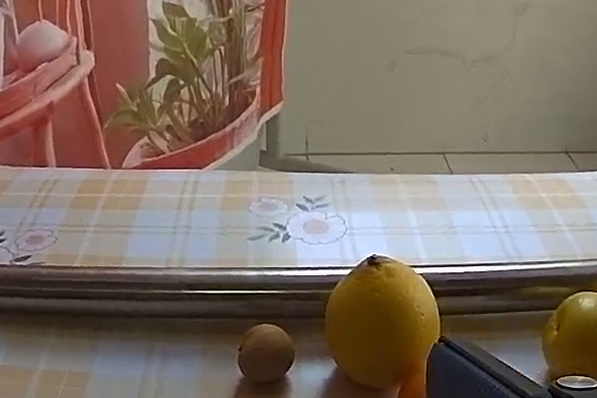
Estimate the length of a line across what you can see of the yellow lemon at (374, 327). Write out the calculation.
True size ≈ 5.5 cm
Endpoints: (338, 364), (423, 279)
Size in pixels = √((423 − 338)² + (364 − 279)²) = 120 px
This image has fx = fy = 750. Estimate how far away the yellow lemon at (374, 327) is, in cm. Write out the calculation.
Distance = focal length × true size ÷ size in pixels = 750 × 5.5 ÷ 120 = 34.4 cm
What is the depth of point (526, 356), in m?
0.351
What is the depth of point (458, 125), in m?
1.498
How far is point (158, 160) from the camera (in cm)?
105.1
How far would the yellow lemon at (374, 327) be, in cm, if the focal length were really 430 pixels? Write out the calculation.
Distance = focal length × true size ÷ size in pixels = 430 × 5.5 ÷ 120 = 19.7 cm
